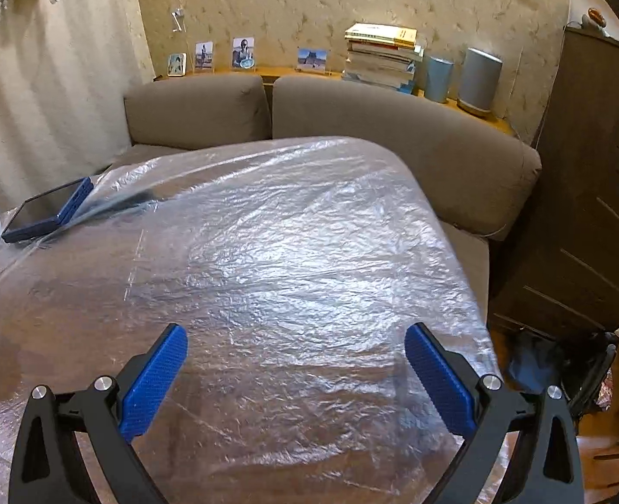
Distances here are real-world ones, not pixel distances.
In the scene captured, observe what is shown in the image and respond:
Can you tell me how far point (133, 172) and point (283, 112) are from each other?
75.2cm

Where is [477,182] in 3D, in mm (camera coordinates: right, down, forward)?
(516, -213, 679)

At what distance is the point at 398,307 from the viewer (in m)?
0.121

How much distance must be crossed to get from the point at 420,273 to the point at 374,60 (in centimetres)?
86.4

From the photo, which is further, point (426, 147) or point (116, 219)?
point (426, 147)

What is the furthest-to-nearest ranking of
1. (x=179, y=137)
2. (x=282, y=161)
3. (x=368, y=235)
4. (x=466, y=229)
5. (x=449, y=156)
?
(x=179, y=137)
(x=466, y=229)
(x=449, y=156)
(x=282, y=161)
(x=368, y=235)

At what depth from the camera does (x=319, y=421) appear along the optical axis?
0.092 metres

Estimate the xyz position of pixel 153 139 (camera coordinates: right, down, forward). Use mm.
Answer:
(-811, -593, 1137)

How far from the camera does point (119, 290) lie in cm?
12.8

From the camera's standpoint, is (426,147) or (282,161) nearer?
(282,161)

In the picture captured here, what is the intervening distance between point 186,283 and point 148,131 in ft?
4.653

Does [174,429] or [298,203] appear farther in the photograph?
[298,203]

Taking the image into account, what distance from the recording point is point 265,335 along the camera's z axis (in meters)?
0.115

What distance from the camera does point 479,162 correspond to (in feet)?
2.100

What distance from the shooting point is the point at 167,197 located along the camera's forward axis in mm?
174

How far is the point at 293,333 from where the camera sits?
115 millimetres

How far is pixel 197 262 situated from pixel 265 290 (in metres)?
0.044

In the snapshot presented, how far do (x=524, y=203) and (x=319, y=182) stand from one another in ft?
2.723

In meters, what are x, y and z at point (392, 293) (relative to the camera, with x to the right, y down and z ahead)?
(0.041, 0.020, 0.125)

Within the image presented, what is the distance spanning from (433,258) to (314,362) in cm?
8.5

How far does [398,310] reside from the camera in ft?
0.393

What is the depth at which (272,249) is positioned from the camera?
0.474 feet

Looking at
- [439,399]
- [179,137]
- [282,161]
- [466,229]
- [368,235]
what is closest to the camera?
[439,399]
